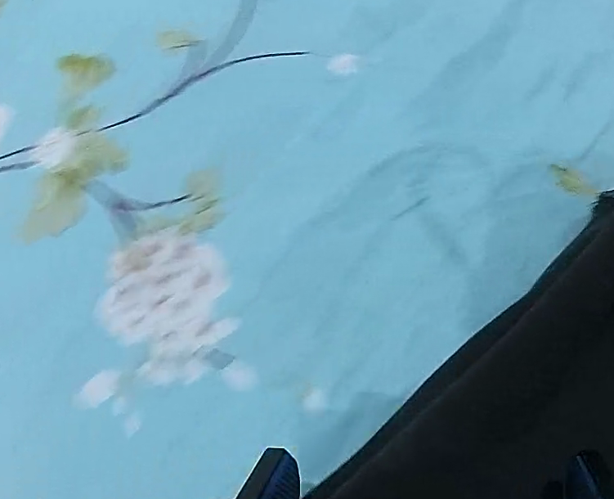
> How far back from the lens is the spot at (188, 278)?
Close to 15 cm.
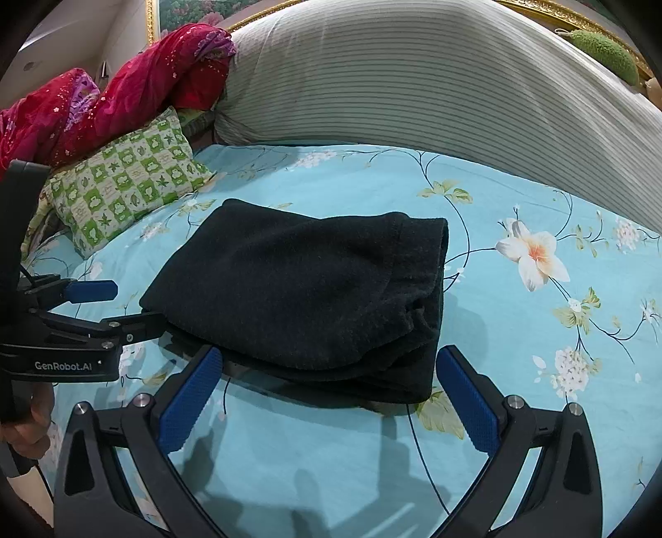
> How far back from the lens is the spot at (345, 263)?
Close to 17 cm.
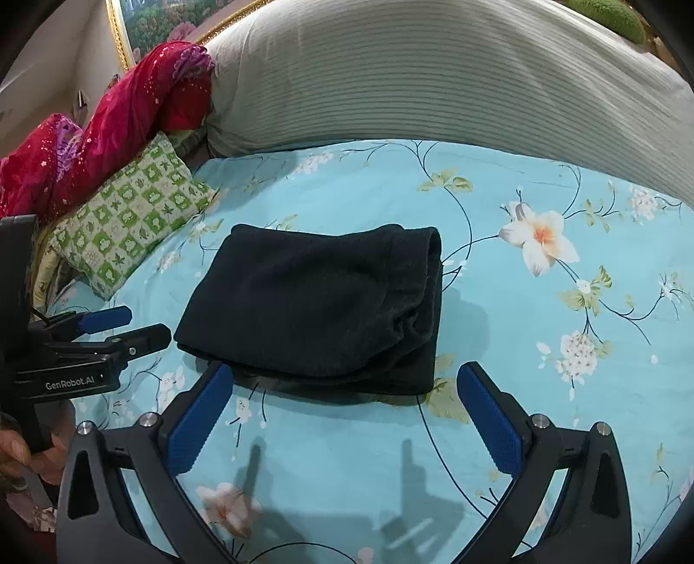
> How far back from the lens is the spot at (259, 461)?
Close to 17 cm.
